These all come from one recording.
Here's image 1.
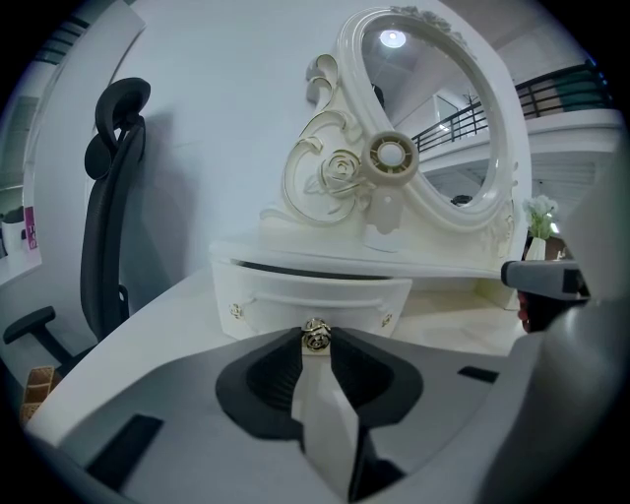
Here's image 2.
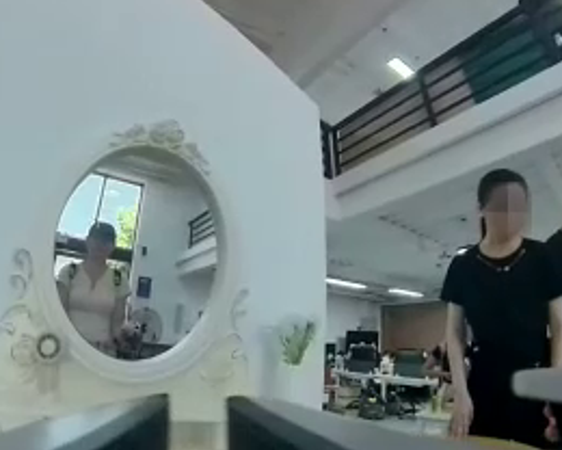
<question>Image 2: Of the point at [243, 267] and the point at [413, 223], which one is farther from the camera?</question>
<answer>point at [413, 223]</answer>
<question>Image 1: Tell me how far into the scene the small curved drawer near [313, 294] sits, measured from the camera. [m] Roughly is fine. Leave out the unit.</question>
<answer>0.11</answer>
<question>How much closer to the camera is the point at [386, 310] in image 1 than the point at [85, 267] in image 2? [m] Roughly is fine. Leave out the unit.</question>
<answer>0.57</answer>
